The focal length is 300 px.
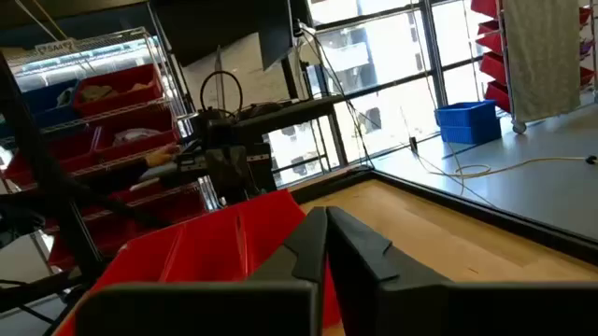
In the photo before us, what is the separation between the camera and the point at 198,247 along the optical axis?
1.854 feet

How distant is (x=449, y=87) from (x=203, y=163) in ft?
12.407

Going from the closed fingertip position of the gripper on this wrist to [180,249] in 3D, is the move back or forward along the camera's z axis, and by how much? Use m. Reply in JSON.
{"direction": "forward", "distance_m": 0.375}

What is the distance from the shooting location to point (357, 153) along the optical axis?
3457mm

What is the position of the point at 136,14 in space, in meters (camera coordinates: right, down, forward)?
(-1.145, -1.089, 2.113)

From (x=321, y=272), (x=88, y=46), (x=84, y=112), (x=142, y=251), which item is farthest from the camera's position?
(x=88, y=46)

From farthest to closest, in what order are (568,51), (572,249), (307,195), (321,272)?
(568,51), (307,195), (572,249), (321,272)

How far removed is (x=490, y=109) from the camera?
3225mm

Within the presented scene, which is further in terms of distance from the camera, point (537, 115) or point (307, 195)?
point (537, 115)

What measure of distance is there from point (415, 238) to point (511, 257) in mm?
124

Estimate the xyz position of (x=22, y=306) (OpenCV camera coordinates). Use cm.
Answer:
(-63.4, 31.5, 69.0)

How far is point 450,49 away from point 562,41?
3.340 ft

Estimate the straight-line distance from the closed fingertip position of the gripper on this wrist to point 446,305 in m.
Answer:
0.072

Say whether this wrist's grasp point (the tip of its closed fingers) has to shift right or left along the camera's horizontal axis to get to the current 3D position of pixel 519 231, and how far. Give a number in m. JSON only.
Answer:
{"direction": "right", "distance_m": 0.291}

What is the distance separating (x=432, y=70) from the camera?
11.766 ft

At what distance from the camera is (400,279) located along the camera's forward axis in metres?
0.059

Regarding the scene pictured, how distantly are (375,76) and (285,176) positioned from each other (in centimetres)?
157.4

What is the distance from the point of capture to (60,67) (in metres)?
2.051

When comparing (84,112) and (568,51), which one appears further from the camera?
(568,51)

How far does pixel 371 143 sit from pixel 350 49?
1.079 metres

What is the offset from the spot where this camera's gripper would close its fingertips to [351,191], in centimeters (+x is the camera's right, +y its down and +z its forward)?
(11.4, 3.6, 62.4)

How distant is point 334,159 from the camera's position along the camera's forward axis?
10.617 ft

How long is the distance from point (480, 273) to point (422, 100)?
3.650 metres

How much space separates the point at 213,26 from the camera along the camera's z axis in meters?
1.407

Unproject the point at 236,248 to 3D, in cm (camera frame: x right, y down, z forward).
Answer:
(-11.9, 15.1, 57.5)

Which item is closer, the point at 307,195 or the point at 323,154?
the point at 307,195

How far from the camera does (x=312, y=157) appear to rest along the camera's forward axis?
10.365 ft
